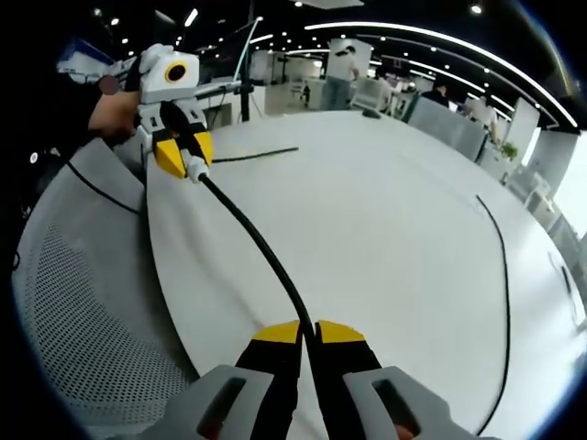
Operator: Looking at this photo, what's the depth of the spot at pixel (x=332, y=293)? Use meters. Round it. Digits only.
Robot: 0.19
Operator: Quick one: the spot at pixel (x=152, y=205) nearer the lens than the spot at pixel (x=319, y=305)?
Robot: no
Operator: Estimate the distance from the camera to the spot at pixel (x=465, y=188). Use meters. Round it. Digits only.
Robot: 0.40
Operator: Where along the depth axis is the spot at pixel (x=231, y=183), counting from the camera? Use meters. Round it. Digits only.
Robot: 0.31
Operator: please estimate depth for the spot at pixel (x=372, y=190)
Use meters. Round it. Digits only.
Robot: 0.32
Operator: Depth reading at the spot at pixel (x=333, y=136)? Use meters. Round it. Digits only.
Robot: 0.52
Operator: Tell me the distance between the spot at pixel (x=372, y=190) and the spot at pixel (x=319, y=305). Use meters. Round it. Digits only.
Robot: 0.23
